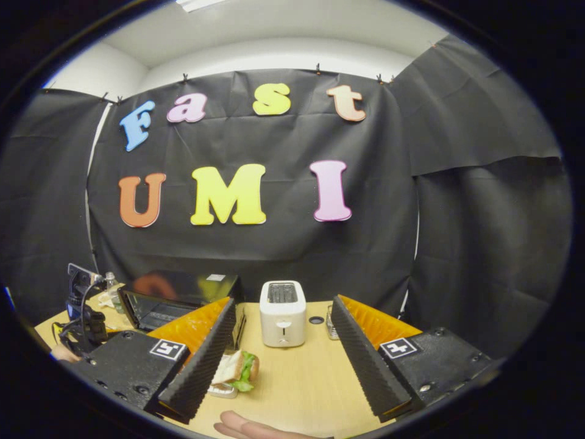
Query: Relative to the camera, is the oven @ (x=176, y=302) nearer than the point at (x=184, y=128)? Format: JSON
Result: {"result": true}
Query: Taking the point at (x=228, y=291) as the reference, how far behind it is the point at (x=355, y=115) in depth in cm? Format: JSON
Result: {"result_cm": 36.7}
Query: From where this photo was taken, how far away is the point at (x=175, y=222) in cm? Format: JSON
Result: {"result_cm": 79.3}
